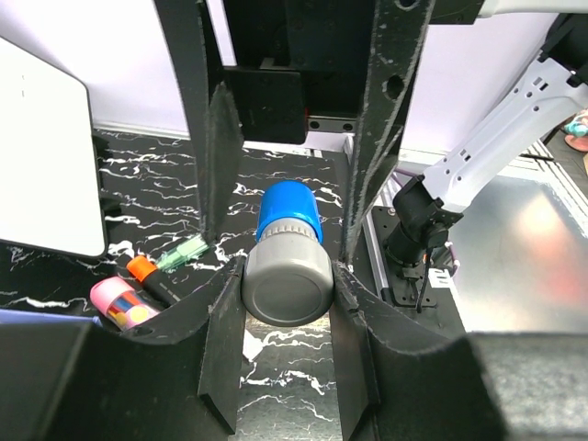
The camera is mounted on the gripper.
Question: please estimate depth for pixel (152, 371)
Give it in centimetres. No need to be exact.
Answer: 5 cm

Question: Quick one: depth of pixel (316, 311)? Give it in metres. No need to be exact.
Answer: 0.13 m

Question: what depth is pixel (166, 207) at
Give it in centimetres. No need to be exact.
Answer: 57 cm

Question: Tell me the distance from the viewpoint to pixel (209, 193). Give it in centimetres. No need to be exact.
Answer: 17 cm

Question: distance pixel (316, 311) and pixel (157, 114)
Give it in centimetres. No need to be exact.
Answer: 72 cm

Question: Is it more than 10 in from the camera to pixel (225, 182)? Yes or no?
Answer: no

